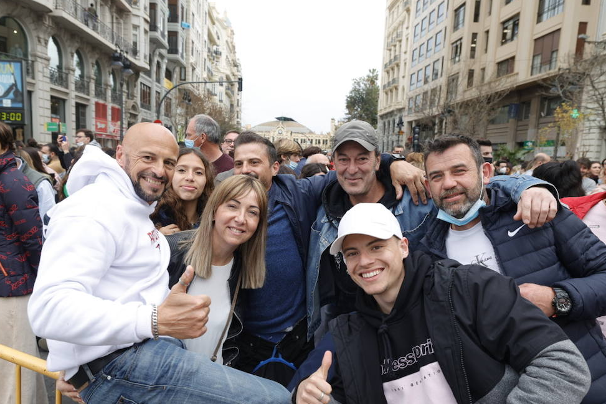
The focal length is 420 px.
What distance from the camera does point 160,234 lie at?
7.11 ft

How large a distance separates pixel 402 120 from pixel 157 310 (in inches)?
2252

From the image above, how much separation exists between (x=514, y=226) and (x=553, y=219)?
0.18 metres

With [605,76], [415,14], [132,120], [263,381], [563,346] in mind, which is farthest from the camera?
[415,14]

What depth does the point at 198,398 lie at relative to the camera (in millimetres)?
1697

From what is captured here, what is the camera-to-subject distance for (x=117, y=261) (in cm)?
178

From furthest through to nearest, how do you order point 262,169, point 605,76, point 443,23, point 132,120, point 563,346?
point 443,23
point 132,120
point 605,76
point 262,169
point 563,346

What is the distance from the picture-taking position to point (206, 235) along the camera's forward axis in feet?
8.37

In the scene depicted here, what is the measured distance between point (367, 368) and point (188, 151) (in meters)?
2.69

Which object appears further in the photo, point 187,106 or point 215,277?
point 187,106

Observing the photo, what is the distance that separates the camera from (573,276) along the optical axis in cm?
222

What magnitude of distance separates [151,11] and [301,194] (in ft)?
137

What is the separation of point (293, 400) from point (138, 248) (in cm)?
99

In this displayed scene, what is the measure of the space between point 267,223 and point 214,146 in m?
2.50

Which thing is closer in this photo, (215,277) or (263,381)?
(263,381)

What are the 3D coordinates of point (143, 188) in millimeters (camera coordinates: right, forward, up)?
(-777, 2022, 64)

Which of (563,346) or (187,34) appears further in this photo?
(187,34)

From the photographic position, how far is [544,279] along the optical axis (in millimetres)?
2199

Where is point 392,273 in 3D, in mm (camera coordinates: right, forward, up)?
(399, 1923, -328)

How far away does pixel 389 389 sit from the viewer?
1.84m

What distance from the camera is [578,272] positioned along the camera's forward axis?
7.16ft

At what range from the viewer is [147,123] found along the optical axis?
2227mm

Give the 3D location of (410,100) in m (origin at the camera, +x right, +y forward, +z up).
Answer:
(13.17, 53.96, 12.40)
